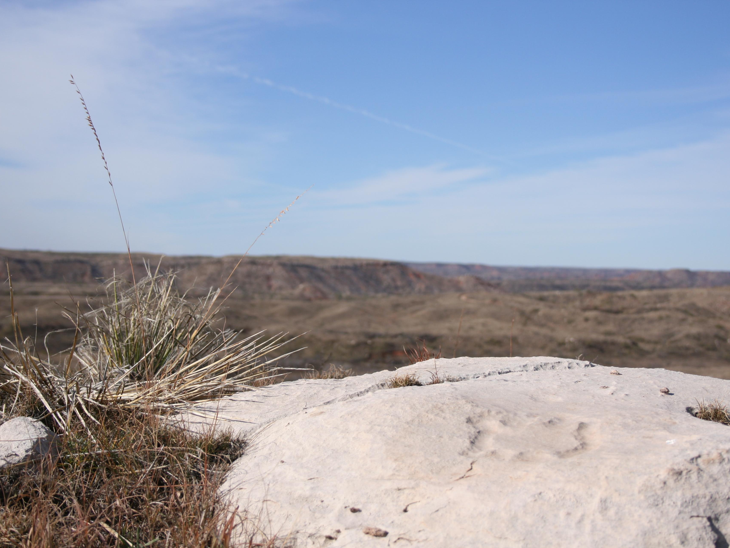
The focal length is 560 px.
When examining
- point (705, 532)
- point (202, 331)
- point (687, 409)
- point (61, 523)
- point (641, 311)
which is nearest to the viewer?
point (705, 532)

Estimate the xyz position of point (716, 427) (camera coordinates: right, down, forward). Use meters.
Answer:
(1.70, 0.74, 2.72)

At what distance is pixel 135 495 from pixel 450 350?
50.5 ft

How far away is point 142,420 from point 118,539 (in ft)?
3.56

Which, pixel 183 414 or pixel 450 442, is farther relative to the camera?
pixel 183 414

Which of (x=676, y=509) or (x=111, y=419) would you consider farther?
(x=111, y=419)

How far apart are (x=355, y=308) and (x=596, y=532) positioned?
81.1ft

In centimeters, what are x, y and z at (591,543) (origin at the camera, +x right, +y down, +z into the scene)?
(78, 93, 193)

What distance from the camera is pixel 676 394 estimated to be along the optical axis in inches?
134

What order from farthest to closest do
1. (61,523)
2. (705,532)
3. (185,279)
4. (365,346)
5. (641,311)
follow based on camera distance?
(185,279)
(641,311)
(365,346)
(61,523)
(705,532)

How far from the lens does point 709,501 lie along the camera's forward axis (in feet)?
6.89

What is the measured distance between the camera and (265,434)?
312 cm

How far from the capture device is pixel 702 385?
3651 millimetres

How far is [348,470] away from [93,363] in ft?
8.44

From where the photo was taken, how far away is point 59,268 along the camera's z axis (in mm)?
44240

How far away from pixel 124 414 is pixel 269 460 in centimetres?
114

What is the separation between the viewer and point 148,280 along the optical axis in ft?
15.9

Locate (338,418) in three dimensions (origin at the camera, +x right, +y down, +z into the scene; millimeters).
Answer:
(-142, 772, 3010)

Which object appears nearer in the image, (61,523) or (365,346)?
(61,523)

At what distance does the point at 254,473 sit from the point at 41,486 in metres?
0.94

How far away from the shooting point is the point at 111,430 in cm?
313

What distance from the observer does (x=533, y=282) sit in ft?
204

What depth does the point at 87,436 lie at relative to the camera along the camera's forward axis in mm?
3097
